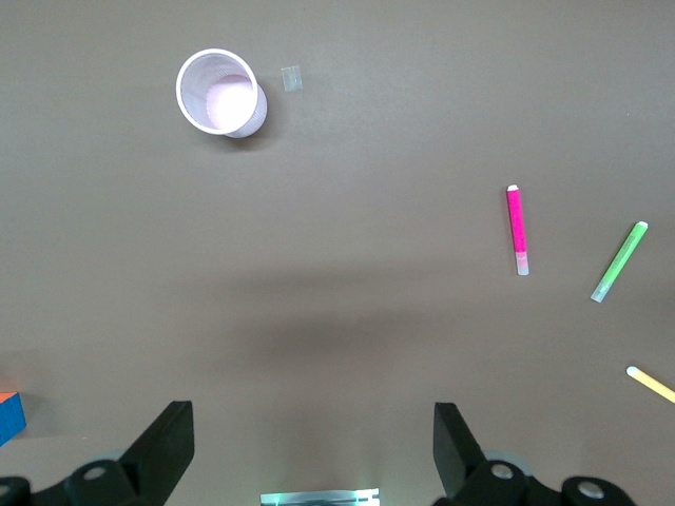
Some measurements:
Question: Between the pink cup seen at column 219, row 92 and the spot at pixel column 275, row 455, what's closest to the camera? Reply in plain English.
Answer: Of the pink cup seen at column 219, row 92 and the spot at pixel column 275, row 455, the camera is closer to the pink cup seen at column 219, row 92.

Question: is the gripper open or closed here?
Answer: It's open, with a wide gap between the two black fingers.

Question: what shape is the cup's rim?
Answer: The rim is round.

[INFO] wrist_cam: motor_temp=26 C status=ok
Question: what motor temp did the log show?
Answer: The log shows a motor temp of 26 C.

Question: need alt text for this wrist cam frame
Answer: A robot gripper's view of a grey surface with a pale cup, pink, green and yellow markers, and part of a blue and orange block.

